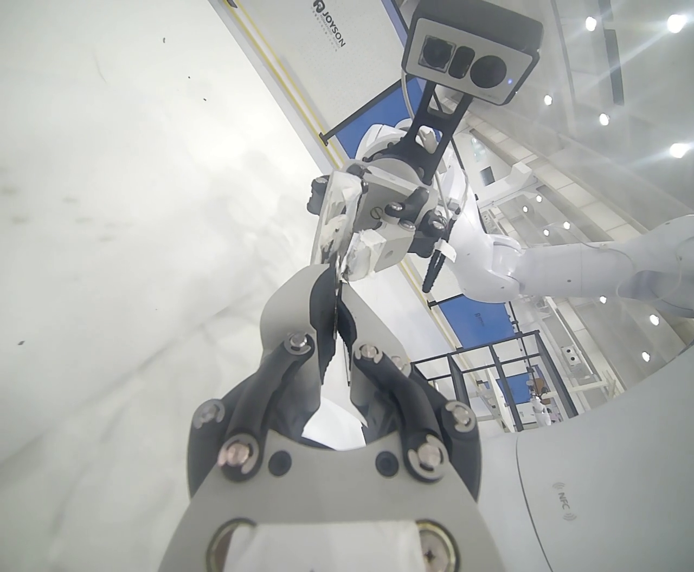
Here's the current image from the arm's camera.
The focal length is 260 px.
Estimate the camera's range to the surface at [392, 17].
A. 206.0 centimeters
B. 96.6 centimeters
A
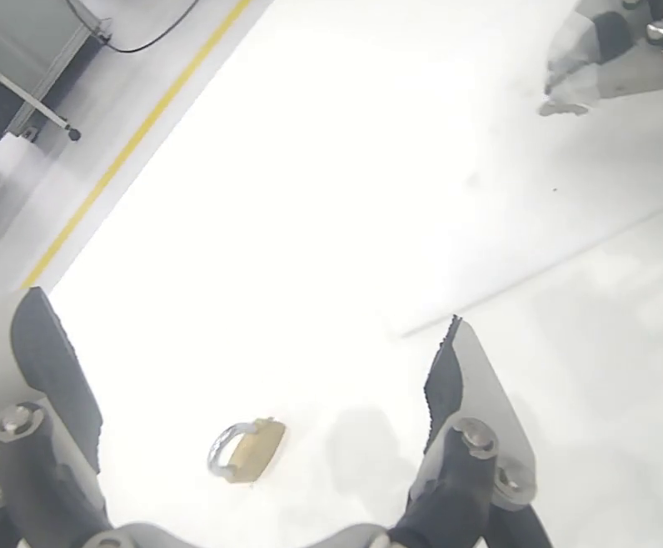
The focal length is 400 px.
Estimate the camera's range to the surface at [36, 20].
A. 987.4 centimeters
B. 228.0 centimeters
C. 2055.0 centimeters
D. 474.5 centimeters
B
